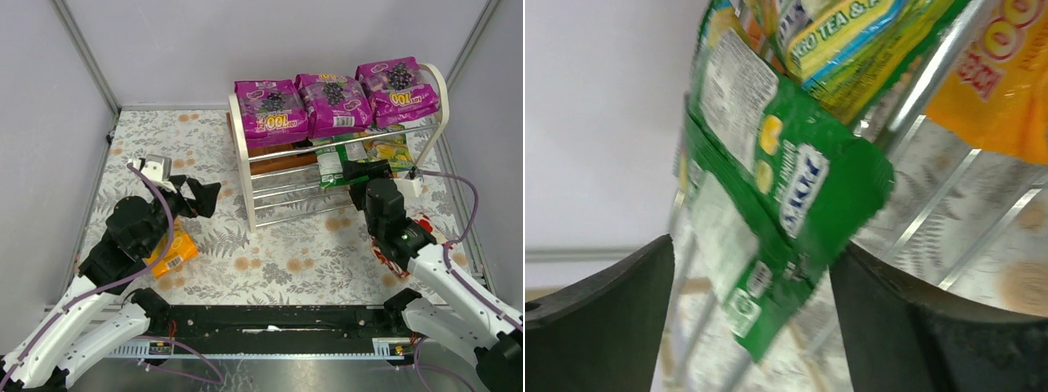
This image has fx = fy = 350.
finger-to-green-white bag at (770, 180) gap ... 2.8 centimetres
